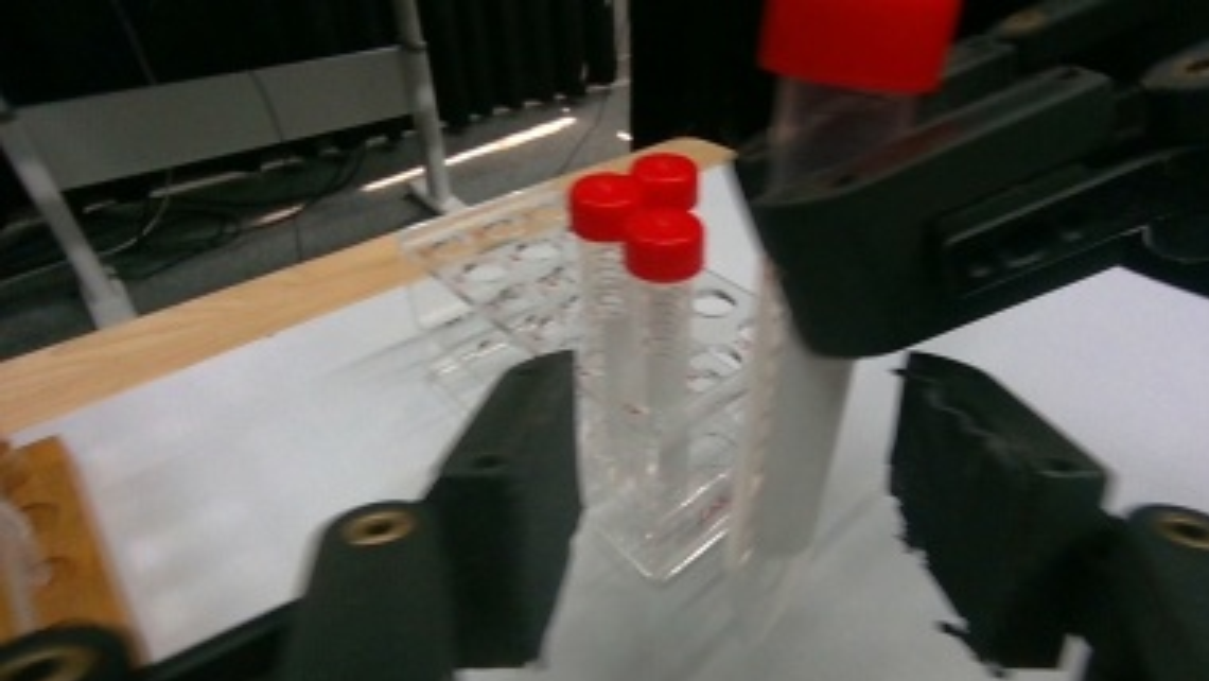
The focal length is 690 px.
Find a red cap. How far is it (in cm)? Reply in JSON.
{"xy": [851, 42], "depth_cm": 8.1}
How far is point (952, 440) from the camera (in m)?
0.083
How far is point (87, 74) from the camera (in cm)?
148.1
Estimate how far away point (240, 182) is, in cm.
185.7
